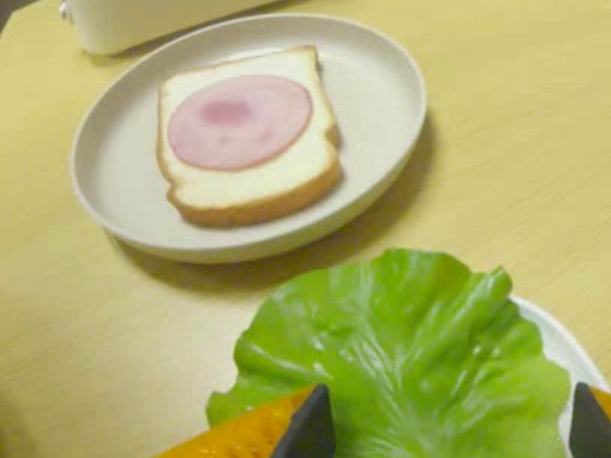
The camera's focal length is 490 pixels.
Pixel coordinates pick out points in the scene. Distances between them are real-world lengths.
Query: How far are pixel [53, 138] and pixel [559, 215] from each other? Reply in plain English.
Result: Roughly 35.4 cm in a straight line.
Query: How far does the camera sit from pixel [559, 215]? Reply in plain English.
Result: It's 22.6 cm away.
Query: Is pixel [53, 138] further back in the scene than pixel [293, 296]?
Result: yep
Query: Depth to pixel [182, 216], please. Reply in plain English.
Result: It's 25.6 cm away.
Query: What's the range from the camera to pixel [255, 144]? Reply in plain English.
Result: 25.6 cm, roughly.
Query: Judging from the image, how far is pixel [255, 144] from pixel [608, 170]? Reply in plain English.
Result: I'd say 19.7 cm.
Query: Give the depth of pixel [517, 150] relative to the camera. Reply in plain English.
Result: The depth is 25.8 cm.
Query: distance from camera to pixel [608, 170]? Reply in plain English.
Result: 23.7 cm or so.
